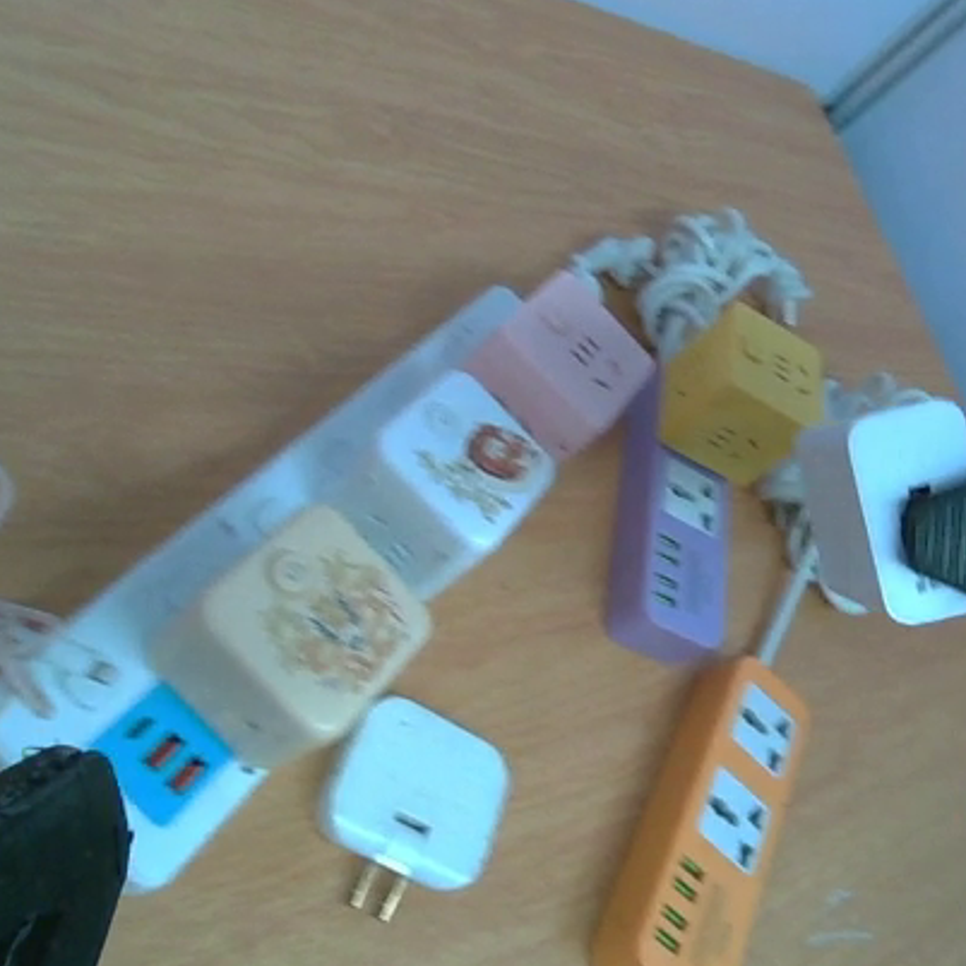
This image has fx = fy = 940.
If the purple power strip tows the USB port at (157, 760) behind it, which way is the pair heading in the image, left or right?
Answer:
right
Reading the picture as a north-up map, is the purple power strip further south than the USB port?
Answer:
no
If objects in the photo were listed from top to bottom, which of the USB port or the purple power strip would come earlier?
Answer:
the purple power strip
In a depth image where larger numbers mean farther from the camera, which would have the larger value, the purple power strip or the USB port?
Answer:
the purple power strip
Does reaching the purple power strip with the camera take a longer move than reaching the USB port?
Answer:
yes
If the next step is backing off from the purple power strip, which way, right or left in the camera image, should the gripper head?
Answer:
left
